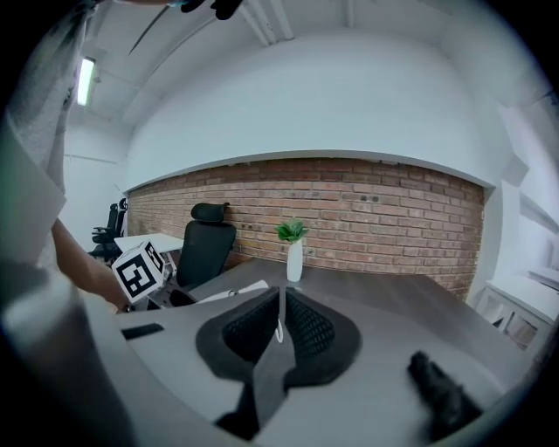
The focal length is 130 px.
Question: Range to the surface at 335,121? Answer in a sentence.
Answer: It's 23.2 inches away.

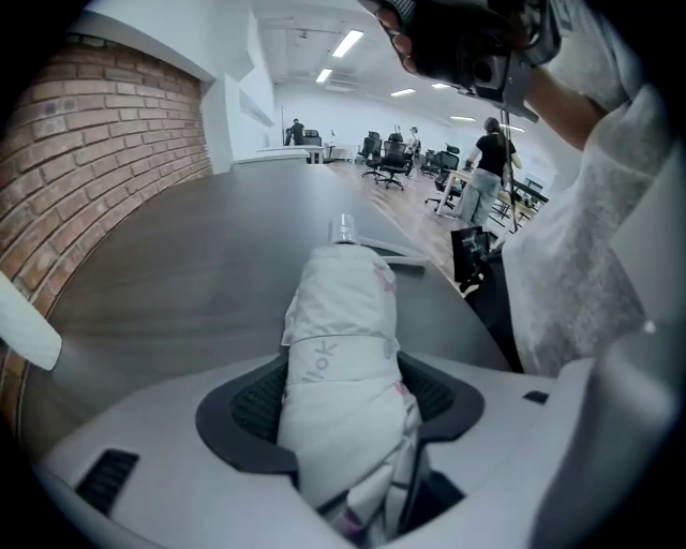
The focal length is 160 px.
Question: Range to the surface at 401,298? Answer in a sentence.
Answer: It's 6.1 inches away.

